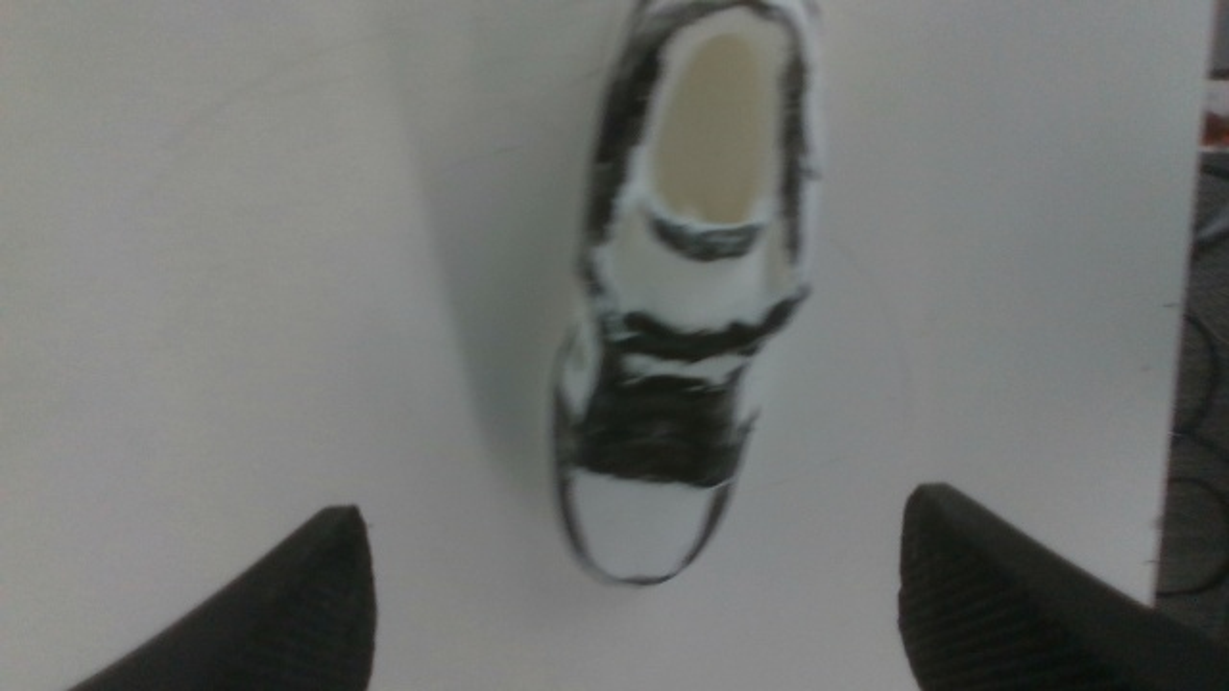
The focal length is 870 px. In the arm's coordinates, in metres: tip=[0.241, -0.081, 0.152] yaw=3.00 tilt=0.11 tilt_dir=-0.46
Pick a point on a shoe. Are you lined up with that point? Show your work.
Shoe: at (684, 405)
Going straight down, the gripper lands at: (668, 365)
Error right in the picture ≈ 0.004 m
Error up in the picture ≈ -0.012 m
Picture right, in the arm's axes = (cos(yaw), sin(yaw)) = (cos(3.00), sin(3.00)) = (-0.990, 0.141)
Picture up, in the arm's axes = (-sin(yaw), cos(yaw)) = (-0.141, -0.990)
Move = error right · picture right + error up · picture up = 0.004 · (-0.990, 0.141) + (-0.012) · (-0.141, -0.990) = (-0.002, 0.012) m
Goal = tip + move = (0.241, -0.081) + (-0.002, 0.012) = (0.239, -0.069) m
Distance to move = √((-0.002)² + 0.012²) = 0.012 m
Lined up (within 0.02 m)? 0.012 < 0.02, so yes
